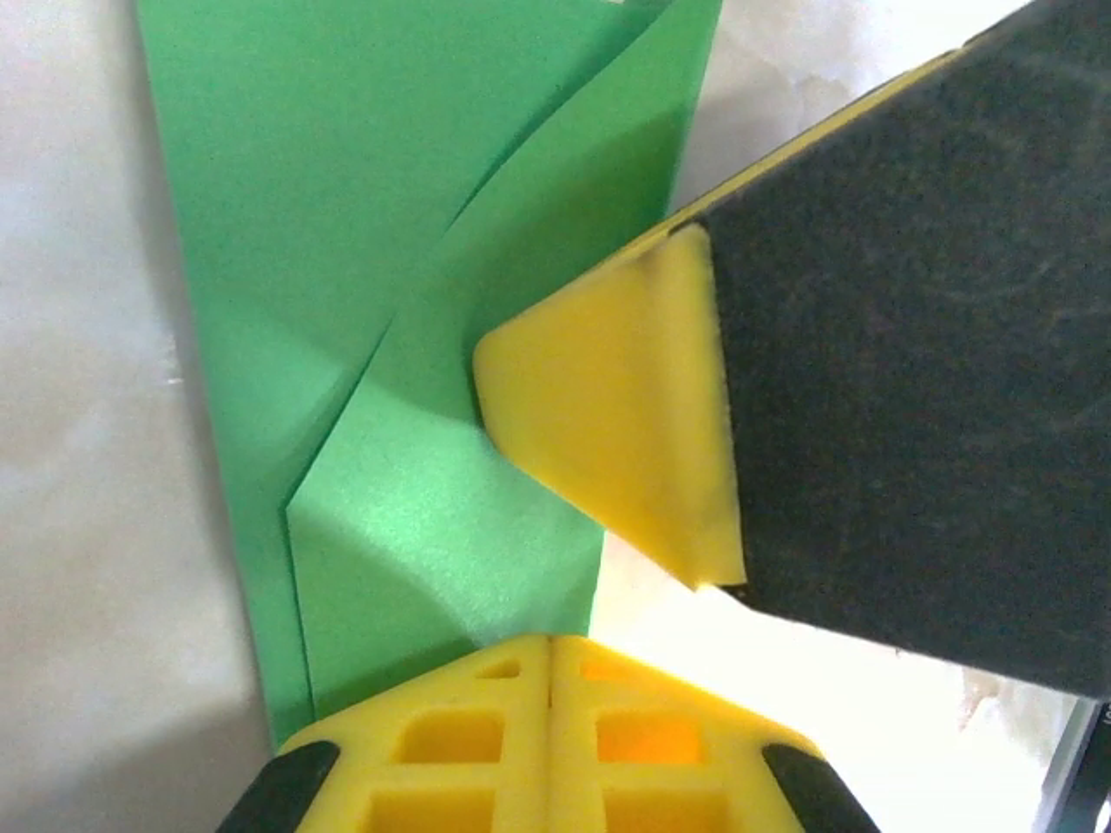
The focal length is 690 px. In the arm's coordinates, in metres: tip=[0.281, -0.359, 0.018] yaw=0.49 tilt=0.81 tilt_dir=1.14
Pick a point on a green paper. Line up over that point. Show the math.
Green paper: pixel (434, 554)
Where the gripper would land: (534, 664)
Error right in the picture ≈ -0.017 m
Error up in the picture ≈ 0.018 m
Picture right, in the arm's axes = (cos(yaw), sin(yaw)) = (cos(0.49), sin(0.49)) = (0.882, 0.471)
Picture up, in the arm's axes = (-sin(yaw), cos(yaw)) = (-0.471, 0.882)
Move = error right × picture right + error up × picture up = -0.017 × (0.882, 0.471) + 0.018 × (-0.471, 0.882) = (-0.023, 0.008) m
New position = tip + move = (0.281, -0.359) + (-0.023, 0.008) = (0.258, -0.351) m
Length of the move = √((-0.023)² + 0.008²) = 0.024 m
Lined up to begin with (within 0.02 m)? 0.024 ≥ 0.02, so no
